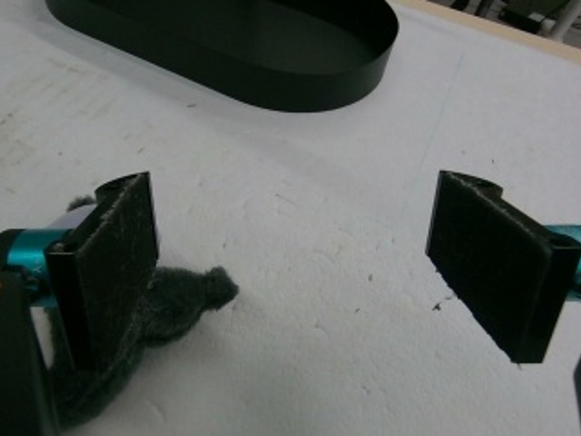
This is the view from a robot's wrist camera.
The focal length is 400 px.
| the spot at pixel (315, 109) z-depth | 26.2 centimeters |
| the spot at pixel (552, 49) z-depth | 38.4 centimeters |
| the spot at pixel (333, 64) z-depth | 30.0 centimeters |
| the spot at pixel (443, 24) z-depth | 36.1 centimeters |
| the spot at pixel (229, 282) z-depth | 15.5 centimeters |
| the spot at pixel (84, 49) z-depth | 27.3 centimeters |
